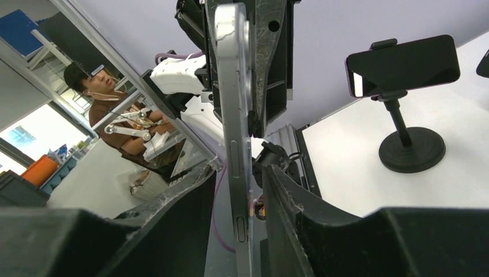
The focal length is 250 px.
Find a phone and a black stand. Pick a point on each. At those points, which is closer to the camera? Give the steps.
Phone: at (414, 64), depth ≈ 36.3 cm
Black stand: at (412, 150), depth ≈ 47.8 cm
Depths: 36.3 < 47.8
Answer: phone
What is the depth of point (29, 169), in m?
2.186
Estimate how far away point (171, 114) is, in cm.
55.0
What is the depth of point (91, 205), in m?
2.385
